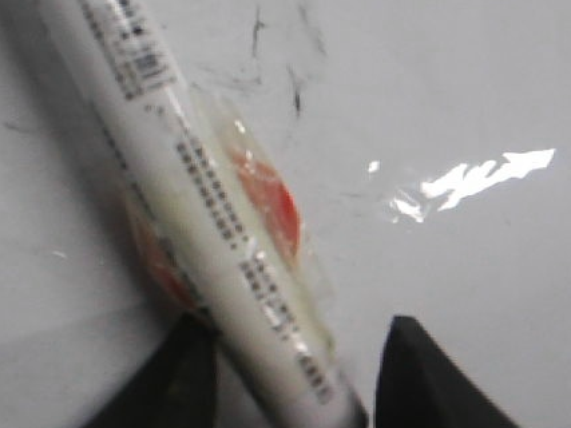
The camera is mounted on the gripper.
Camera-to-marker at (178,162) range? I need it in cm. Answer in a sentence. In this image, the depth of the marker at (178,162) is roughly 10.3 cm.
Which of the spot at pixel (292,40) and the spot at pixel (539,82) is at the front, depth-wise? Answer in a sentence. Of the spot at pixel (292,40) and the spot at pixel (539,82), the camera is closer to the spot at pixel (292,40).
Roughly how far is the marker at (178,162) from the spot at pixel (456,381) in the actual scene? I need it in cm. Answer in a sentence. distance from the marker at (178,162) to the spot at pixel (456,381) is roughly 5.2 cm
The spot at pixel (566,80) or the spot at pixel (368,280), which one's closer? Answer in a sentence. Of the spot at pixel (368,280) and the spot at pixel (566,80), nearest the camera position is the spot at pixel (368,280).
